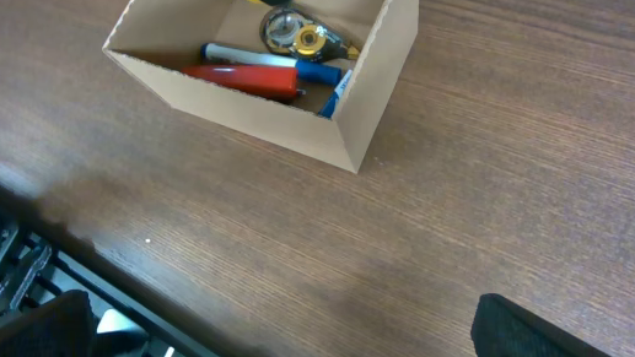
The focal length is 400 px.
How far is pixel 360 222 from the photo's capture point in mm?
305

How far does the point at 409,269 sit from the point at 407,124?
0.11 metres

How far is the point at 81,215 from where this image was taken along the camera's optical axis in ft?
1.19

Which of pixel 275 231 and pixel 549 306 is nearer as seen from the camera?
pixel 549 306

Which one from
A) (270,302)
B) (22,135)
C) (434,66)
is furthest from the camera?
(22,135)

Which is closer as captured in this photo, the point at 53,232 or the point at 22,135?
the point at 53,232

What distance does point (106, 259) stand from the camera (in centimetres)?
34.4

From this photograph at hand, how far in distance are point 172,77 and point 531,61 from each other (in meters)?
0.27

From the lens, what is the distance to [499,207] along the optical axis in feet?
0.94

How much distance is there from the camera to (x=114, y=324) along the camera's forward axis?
29.8 cm

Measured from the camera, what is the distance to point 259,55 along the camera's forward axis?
0.34 meters

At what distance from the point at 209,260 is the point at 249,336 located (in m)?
0.07

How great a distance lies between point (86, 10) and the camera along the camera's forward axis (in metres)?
0.44

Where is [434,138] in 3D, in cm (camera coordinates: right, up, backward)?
(8.9, 3.1, -31.1)

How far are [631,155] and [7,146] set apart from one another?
566 mm

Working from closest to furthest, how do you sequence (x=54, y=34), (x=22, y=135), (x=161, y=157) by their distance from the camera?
(x=161, y=157) < (x=22, y=135) < (x=54, y=34)

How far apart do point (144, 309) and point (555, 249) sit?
296 millimetres

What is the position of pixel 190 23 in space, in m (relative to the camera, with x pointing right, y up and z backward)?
(-0.114, 0.140, -0.346)

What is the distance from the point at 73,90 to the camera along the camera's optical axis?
0.41 meters

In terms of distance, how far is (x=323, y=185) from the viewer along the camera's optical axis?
320 mm

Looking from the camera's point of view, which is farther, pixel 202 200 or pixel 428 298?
pixel 202 200

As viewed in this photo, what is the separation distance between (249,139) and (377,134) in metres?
0.11

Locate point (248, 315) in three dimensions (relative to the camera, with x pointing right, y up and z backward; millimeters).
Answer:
(-53, -105, -304)
